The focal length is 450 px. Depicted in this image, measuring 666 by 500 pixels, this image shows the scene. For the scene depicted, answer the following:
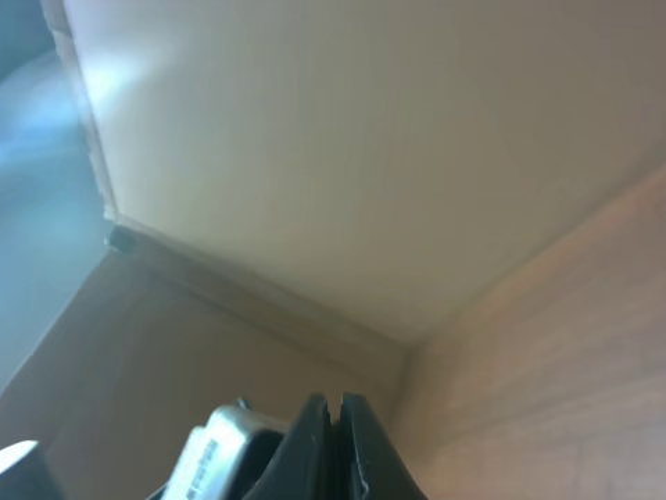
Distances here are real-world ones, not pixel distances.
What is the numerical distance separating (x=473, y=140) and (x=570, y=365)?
27.4cm

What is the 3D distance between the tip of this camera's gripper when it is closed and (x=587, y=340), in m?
0.442

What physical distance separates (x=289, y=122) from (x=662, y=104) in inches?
17.31

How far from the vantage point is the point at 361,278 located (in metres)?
0.880

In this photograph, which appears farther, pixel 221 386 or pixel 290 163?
pixel 221 386

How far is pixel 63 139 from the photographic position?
7.333 feet

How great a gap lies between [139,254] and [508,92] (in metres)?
0.891

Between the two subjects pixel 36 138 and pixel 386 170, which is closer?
pixel 386 170

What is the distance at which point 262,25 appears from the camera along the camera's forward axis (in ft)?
1.769

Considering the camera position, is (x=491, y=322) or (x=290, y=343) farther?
(x=290, y=343)

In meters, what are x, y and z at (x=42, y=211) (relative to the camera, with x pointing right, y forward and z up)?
(-1.321, 2.050, 0.174)

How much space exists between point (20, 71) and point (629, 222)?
9.528 ft

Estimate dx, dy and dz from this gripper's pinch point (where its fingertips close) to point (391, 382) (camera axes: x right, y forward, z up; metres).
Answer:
(0.129, 0.898, -0.258)

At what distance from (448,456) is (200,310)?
62.2 centimetres

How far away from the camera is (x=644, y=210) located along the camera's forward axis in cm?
45.7

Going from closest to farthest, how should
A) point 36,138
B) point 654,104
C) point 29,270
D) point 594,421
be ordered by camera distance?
point 594,421, point 654,104, point 29,270, point 36,138

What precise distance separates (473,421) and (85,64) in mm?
804

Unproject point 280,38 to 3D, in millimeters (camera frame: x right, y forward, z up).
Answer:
(-63, 543, 256)

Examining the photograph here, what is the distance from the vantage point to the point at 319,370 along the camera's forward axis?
98.7cm

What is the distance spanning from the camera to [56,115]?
229.0 centimetres

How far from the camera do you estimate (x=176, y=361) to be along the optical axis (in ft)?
3.126

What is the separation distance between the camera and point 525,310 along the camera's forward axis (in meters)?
0.604

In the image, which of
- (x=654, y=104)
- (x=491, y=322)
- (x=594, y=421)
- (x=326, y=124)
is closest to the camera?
(x=594, y=421)

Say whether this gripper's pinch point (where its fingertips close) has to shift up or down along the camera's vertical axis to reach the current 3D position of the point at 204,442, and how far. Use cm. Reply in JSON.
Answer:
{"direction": "down", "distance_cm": 3.3}

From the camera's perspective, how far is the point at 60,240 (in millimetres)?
1989

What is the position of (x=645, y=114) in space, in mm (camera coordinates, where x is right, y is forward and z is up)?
(306, 430, 132)

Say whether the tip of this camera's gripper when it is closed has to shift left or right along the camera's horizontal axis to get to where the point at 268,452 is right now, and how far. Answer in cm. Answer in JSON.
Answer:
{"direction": "left", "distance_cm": 2.3}
